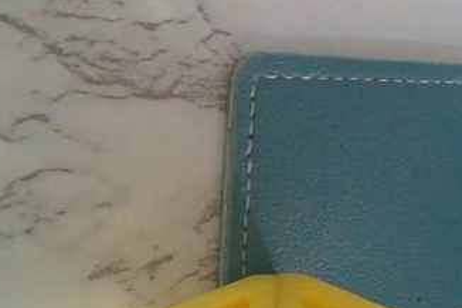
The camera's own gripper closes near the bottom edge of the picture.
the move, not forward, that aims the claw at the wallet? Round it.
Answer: The end effector points straight at the wallet after shifting 3 centimetres to the right and 1 centimetre up.
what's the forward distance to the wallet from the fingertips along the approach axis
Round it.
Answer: Counting only the direction the gripper points, the wallet is ahead of the jaw tips by 2 centimetres.
